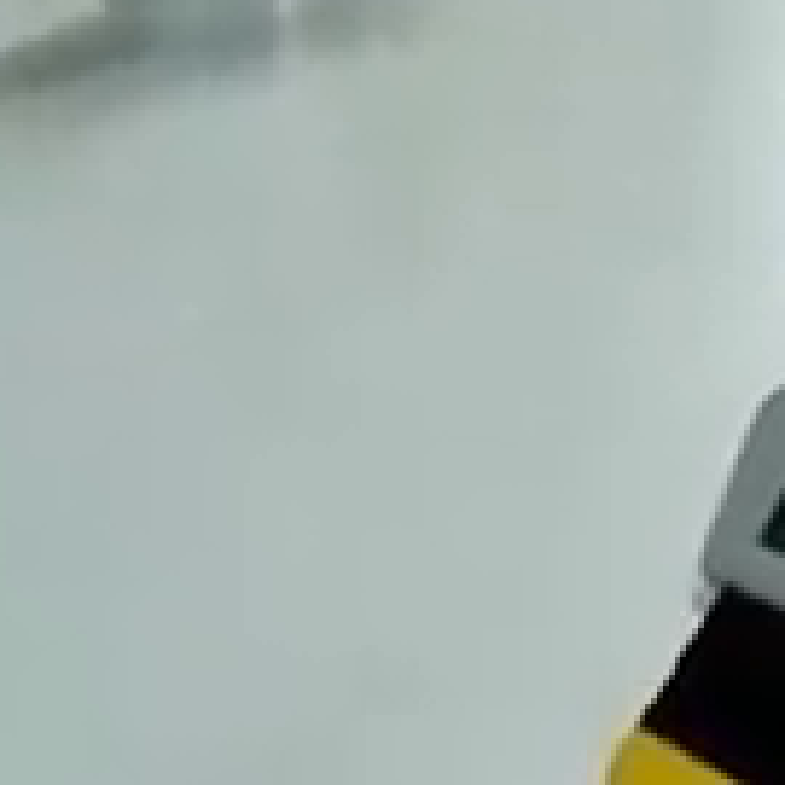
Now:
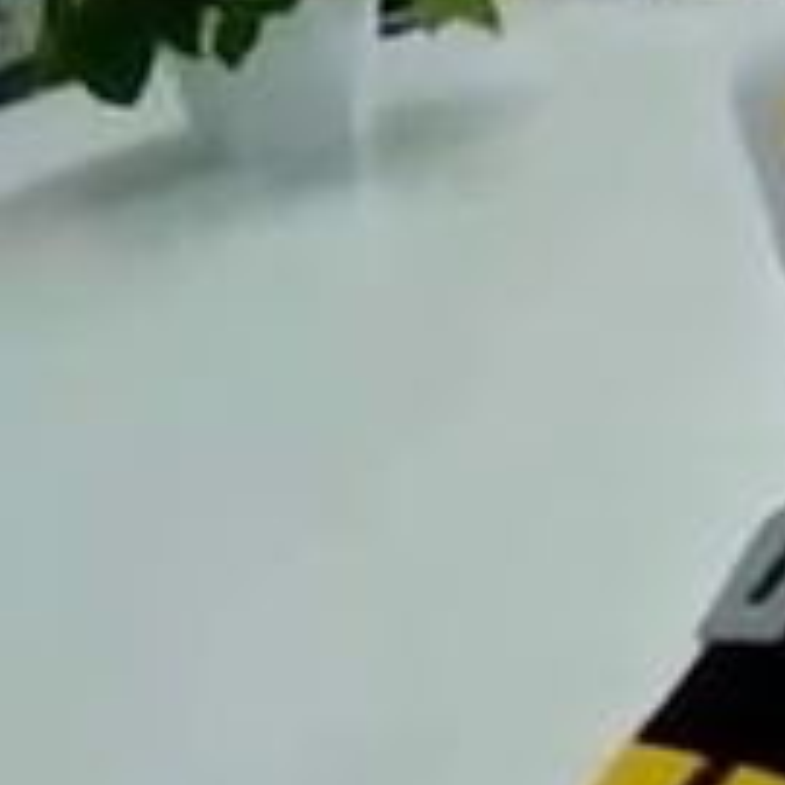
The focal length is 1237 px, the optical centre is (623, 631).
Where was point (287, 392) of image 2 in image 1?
[215, 258]
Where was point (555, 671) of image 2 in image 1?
[539, 544]
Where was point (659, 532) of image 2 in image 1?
[647, 388]
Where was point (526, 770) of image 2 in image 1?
[513, 659]
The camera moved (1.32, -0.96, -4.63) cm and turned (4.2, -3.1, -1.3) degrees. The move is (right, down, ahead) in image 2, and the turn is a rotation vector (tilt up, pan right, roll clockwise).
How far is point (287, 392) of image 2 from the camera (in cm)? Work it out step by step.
In image 1: (215, 258)
Lens distortion: too large to triangulate
Estimated depth: about 44.8 cm
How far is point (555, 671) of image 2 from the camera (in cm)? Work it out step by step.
In image 1: (539, 544)
Lens distortion: small
Without the rotation = (539, 544) rotated by (-4.2, 3.1, 1.3) degrees = (607, 634)
Parallax in x = 607 - 555 = 52 px
Pixels from centre = 607 - 623 = -16 px
Depth = (focal length * move right - pixels from centre * move ahead) / parallax = (1237 * 1.32 - (-16) * (-4.63)) / 52 = (1632.84 - 74.08) / 52 = 1558.76 / 52 = 30.0 cm
